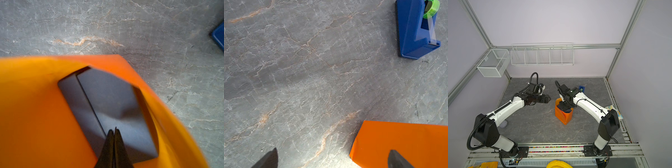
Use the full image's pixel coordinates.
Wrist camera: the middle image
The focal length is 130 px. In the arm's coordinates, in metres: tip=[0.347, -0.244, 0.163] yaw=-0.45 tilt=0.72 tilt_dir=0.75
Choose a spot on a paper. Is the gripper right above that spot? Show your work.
Paper: at (430, 151)
Where the gripper would land: (303, 132)
Error right in the image ≈ 0.118 m
Error up in the image ≈ -0.007 m
Image right, in the arm's axes = (cos(yaw), sin(yaw)) = (cos(-0.45), sin(-0.45)) = (0.900, -0.435)
Image up, in the arm's axes = (-sin(yaw), cos(yaw)) = (0.435, 0.900)
Move = error right × image right + error up × image up = 0.118 × (0.900, -0.435) + (-0.007) × (0.435, 0.900) = (0.103, -0.058) m
New position = tip + move = (0.347, -0.244) + (0.103, -0.058) = (0.450, -0.302) m
Distance to move = √(0.103² + (-0.058)²) = 0.118 m
Lined up (within 0.02 m)? 0.118 ≥ 0.02, so no
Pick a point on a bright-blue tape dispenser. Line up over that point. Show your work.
Bright-blue tape dispenser: at (414, 24)
Where the gripper would land: (303, 132)
Error right in the image ≈ 0.235 m
Error up in the image ≈ 0.216 m
Image right, in the arm's axes = (cos(yaw), sin(yaw)) = (cos(-0.45), sin(-0.45)) = (0.900, -0.435)
Image up, in the arm's axes = (-sin(yaw), cos(yaw)) = (0.435, 0.900)
Move = error right × image right + error up × image up = 0.235 × (0.900, -0.435) + 0.216 × (0.435, 0.900) = (0.305, 0.092) m
New position = tip + move = (0.347, -0.244) + (0.305, 0.092) = (0.652, -0.152) m
Distance to move = √(0.305² + 0.092²) = 0.319 m
Lined up before moving (within 0.02 m)? 0.319 ≥ 0.02, so no
